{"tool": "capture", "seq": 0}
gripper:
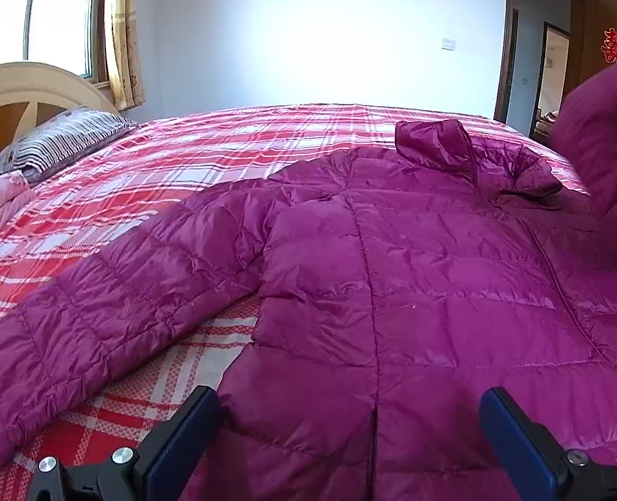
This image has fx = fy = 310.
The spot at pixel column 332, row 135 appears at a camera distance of 61.0 cm.
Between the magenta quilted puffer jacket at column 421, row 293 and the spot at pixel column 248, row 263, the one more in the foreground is the magenta quilted puffer jacket at column 421, row 293.
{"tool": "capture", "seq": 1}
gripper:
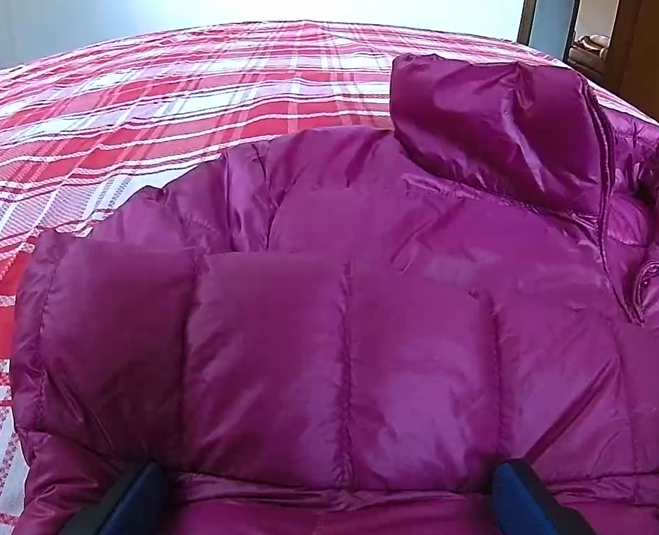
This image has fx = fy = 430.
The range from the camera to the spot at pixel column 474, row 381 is 10.3 cm.
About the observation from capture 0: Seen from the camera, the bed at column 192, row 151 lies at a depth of 58.7 cm.
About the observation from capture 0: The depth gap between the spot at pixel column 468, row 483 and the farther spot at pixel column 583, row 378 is 2.3 cm.
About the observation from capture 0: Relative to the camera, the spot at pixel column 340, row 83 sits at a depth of 195.5 cm.
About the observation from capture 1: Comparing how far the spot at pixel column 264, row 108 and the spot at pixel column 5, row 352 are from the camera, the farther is the spot at pixel column 264, row 108.
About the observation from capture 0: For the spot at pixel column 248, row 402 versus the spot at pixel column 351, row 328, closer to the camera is the spot at pixel column 248, row 402.
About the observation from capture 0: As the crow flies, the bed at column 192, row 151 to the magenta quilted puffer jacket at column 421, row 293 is 56.8 cm.
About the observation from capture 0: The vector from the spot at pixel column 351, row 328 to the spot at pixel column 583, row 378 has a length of 12.8 cm.
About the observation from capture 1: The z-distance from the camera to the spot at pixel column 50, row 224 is 20.4 cm.
